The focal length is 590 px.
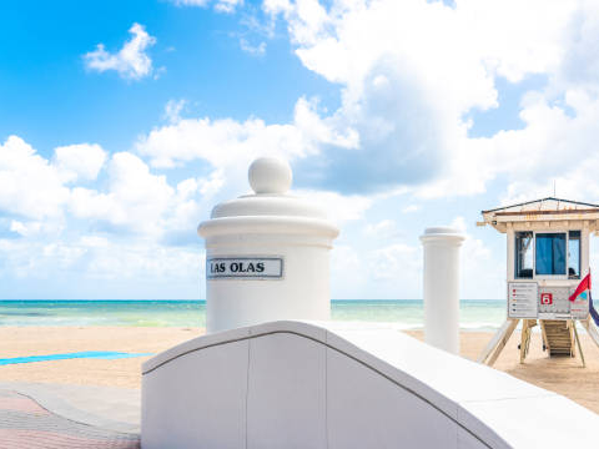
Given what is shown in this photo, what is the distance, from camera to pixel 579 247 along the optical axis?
11.9 m

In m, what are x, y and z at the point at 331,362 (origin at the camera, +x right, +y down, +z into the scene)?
(0.18, 0.77, 3.30)

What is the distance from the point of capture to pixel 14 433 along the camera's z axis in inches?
265

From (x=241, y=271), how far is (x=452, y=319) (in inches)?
122

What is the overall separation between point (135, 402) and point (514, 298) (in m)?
7.91

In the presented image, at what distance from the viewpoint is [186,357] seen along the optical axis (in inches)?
178

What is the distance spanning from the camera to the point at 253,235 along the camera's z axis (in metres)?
4.48

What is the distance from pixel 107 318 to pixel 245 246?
5463cm

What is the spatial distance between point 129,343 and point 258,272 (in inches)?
846

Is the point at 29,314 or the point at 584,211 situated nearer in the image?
the point at 584,211

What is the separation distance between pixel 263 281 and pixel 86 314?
203 ft

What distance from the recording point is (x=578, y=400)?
10546 mm

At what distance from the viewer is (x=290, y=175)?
498 centimetres

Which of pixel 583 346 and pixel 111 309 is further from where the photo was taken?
pixel 111 309

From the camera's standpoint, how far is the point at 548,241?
12.1m

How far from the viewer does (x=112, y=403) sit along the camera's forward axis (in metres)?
8.82

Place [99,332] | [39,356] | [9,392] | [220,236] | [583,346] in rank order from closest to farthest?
[220,236] → [9,392] → [39,356] → [583,346] → [99,332]

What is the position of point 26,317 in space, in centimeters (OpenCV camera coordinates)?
(-2558, 873, 5646)

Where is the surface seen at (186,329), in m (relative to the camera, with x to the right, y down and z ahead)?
(-6.85, 6.41, 36.22)

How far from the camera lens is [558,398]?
113 inches

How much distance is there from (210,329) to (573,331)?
1282 cm

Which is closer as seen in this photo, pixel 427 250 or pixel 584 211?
pixel 427 250

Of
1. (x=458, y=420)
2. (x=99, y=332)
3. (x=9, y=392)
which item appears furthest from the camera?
(x=99, y=332)
